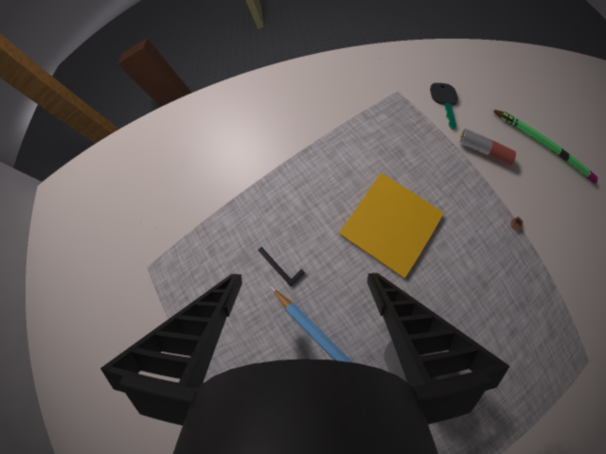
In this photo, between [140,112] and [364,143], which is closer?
[364,143]

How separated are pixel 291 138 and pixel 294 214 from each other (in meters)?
0.069

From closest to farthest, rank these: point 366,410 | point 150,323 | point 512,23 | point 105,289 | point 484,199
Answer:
1. point 366,410
2. point 484,199
3. point 150,323
4. point 105,289
5. point 512,23

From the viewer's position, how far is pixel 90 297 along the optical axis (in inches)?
8.92

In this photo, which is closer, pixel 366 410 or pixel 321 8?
pixel 366 410

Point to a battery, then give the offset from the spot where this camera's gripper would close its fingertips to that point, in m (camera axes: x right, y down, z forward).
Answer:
(488,147), offset (0.148, -0.094, 0.023)

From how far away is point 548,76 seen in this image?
0.184 metres

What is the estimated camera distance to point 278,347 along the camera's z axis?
178mm

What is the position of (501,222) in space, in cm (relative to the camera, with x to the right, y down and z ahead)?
(15.5, -0.3, 16.7)

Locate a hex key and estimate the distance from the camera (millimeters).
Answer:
[280,270], 189 millimeters

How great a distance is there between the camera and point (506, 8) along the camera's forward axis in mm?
1195

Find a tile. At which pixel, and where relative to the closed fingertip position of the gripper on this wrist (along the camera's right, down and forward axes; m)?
(392, 224), offset (0.062, -0.031, 0.033)

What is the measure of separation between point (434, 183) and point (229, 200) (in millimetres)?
166

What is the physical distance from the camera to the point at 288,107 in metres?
0.229

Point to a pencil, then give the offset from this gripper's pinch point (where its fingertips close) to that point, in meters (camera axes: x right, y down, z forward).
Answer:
(311, 328), offset (0.005, 0.039, 0.022)

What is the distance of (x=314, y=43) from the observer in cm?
134.2

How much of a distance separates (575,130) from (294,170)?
31.5cm

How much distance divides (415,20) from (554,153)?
1786 mm

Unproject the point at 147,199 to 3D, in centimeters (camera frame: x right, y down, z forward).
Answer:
(-15.9, -2.9, 23.8)

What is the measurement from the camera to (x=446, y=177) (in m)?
0.184

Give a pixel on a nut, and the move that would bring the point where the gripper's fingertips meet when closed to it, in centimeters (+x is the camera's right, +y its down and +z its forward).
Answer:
(514, 224), offset (16.3, -3.1, 1.2)

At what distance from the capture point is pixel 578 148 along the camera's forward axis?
0.160m
